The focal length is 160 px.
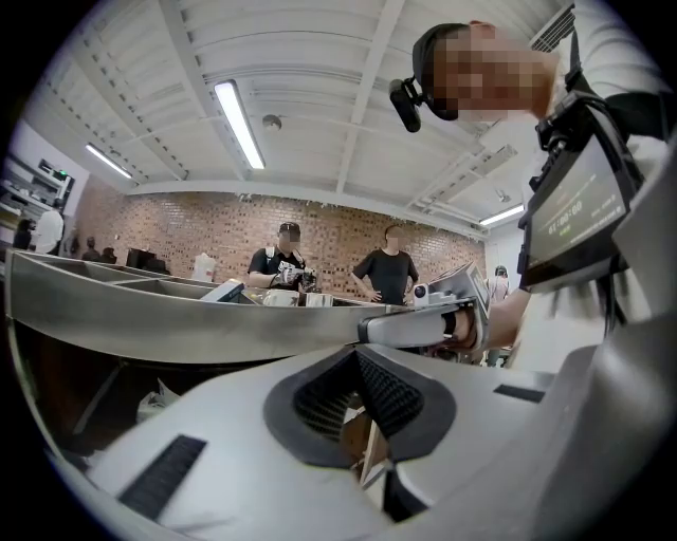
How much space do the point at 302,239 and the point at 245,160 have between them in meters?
1.507

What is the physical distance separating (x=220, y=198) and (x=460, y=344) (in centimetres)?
306.2

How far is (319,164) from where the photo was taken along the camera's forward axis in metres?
2.020

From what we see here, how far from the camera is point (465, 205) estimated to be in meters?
2.352

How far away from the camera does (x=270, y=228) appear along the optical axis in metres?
2.208

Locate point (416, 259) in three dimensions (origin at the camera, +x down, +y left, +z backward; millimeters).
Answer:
(-181, -1301, -2700)

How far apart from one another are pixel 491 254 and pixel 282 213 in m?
4.406

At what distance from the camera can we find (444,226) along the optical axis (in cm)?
280.9

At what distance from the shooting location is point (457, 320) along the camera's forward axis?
0.177 metres

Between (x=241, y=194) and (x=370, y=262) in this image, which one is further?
(x=241, y=194)

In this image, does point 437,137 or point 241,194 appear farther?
point 241,194

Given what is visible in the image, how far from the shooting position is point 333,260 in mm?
2422

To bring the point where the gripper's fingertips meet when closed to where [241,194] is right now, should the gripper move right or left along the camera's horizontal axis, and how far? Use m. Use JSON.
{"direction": "left", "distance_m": 1.604}

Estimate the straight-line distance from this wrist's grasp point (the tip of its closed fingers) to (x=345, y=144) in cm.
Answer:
200.3

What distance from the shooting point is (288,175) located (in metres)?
2.303

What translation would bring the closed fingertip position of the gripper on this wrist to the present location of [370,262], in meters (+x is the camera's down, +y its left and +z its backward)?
(-0.121, -0.258, -1.420)

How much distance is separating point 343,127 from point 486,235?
147.67 inches

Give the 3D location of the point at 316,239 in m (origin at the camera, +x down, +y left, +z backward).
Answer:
(-0.463, 0.406, -2.386)

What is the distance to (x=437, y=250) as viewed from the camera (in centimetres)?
282.3

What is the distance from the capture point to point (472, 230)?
9.563 feet

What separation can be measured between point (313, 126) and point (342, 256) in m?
1.773

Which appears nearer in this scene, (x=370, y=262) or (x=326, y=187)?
(x=370, y=262)

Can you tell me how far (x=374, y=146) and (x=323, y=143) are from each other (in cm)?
63.1

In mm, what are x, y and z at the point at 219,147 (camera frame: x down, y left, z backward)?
(-1716, 1734, -1561)
